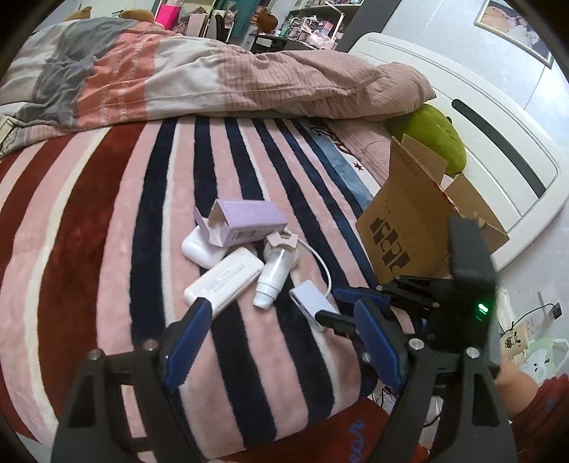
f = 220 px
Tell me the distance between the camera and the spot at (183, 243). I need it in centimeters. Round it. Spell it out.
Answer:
Twenty centimetres.
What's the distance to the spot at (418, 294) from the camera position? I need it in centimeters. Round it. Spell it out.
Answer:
Seventeen centimetres.
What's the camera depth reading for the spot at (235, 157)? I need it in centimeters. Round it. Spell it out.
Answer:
Thirty-four centimetres.
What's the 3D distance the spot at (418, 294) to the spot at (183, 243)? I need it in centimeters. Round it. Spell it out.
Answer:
Twenty-three centimetres.
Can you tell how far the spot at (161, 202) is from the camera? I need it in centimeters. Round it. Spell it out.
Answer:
Twenty-three centimetres.
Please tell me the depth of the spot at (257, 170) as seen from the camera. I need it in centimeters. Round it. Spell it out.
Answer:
Thirty-four centimetres.
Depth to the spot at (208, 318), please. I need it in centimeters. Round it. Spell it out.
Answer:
Eleven centimetres.
